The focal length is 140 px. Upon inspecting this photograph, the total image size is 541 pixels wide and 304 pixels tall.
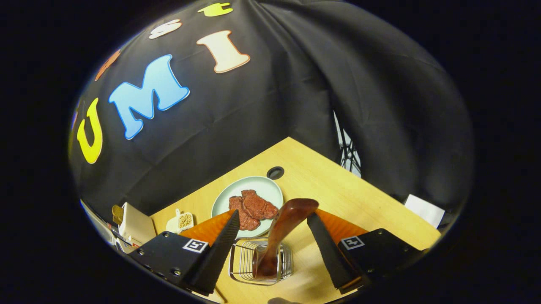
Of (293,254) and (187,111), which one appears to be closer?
(293,254)

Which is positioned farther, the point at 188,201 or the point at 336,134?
the point at 336,134

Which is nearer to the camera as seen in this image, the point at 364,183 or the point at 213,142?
the point at 364,183

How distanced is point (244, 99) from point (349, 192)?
0.515m

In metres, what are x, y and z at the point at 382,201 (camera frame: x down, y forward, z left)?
(0.114, 0.204, -0.243)

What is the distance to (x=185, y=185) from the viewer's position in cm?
51.3

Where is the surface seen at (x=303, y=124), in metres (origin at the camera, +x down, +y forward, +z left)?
(-0.165, 0.619, -0.152)

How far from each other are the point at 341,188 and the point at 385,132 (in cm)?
37.6

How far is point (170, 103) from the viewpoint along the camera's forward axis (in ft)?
1.237

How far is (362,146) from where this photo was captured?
0.521m

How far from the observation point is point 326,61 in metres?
0.402

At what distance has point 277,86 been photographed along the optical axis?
0.529m

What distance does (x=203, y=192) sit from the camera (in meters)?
0.434

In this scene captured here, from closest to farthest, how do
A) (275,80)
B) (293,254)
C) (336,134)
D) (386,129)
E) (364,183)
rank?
(293,254) < (364,183) < (386,129) < (275,80) < (336,134)

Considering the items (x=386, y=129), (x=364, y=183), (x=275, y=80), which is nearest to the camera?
(x=364, y=183)

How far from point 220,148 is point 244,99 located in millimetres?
251

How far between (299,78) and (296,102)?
0.440 feet

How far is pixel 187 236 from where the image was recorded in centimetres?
7.1

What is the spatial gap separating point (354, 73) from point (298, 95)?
0.944 feet

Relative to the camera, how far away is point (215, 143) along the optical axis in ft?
1.708

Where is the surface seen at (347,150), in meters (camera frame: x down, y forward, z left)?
(-0.030, 0.725, -0.458)

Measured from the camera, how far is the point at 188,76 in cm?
36.8

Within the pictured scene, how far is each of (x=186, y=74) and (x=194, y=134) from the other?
28.8 centimetres
